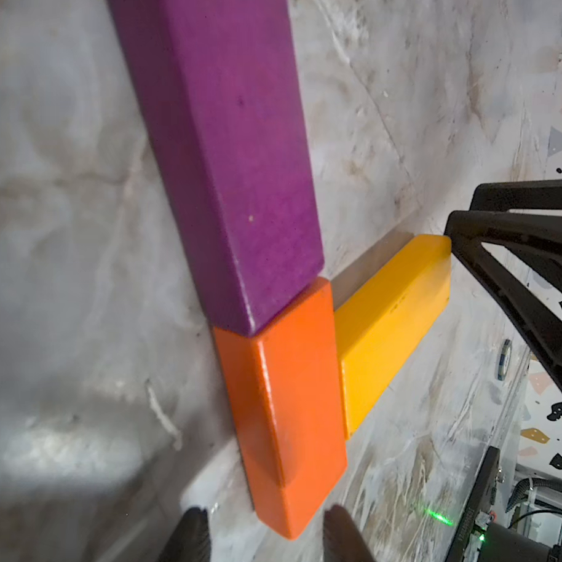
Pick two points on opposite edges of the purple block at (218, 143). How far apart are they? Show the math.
Real span ≈ 2.9 cm
Endpoints: (157, 161), (303, 119)
Span in pixels = √((303 - 157)² + (161 - 119)²) = 152 px
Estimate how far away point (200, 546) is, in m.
0.08
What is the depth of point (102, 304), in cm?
7.2
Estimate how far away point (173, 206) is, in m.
0.08
